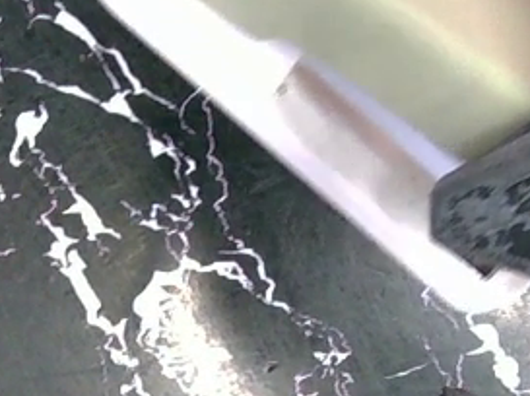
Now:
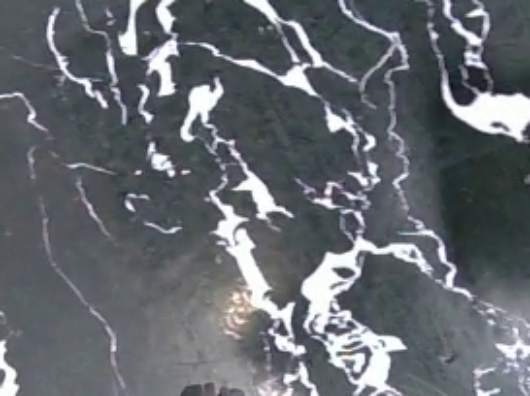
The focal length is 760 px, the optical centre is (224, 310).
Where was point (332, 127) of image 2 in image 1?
[155, 152]
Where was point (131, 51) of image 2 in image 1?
out of view
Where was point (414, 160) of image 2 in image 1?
[232, 183]
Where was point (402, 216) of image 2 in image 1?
[223, 236]
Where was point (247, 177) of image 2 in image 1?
[76, 201]
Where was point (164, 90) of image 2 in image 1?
out of view
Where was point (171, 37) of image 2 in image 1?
out of view
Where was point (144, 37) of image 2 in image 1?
out of view
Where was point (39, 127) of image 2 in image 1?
out of view
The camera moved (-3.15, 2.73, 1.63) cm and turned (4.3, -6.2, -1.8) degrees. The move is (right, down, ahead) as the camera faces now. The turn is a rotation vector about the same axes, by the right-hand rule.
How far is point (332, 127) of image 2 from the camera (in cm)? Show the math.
Same point in image 1: (155, 152)
Lens distortion: small
With the camera's turn undone = (155, 152) rotated by (-4.3, 6.2, 1.8) degrees = (242, 210)
Disparity in x = 242 - 332 = -90 px
Pixels from centre = 242 - 224 = 18 px
Depth = (focal length · move right - pixels from centre · move ahead) / disparity = (760 · (-3.15) - 18 · 1.63) / (-90) = (-2394 - 29.34) / (-90) = -2423.34 / (-90) = 26.9 cm
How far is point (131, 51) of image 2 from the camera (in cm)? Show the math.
Same point in image 1: out of view, so can't triangulate
Depth ≈ 27.4 cm
